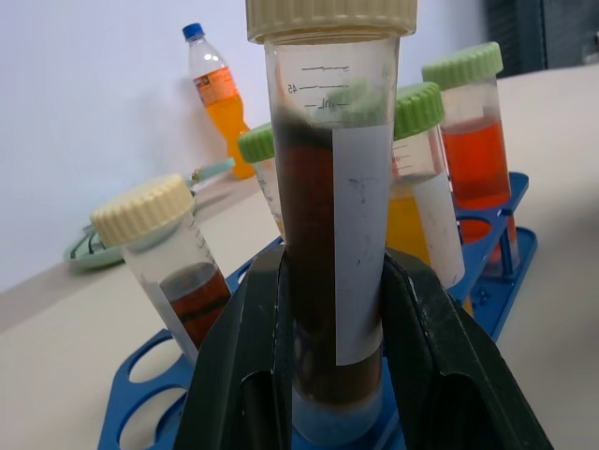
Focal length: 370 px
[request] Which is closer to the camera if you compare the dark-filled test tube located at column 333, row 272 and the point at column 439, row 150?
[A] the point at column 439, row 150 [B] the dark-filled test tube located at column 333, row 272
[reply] B
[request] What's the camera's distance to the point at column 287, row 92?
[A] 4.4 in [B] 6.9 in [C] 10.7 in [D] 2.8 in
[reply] D
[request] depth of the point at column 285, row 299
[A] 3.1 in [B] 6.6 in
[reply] A
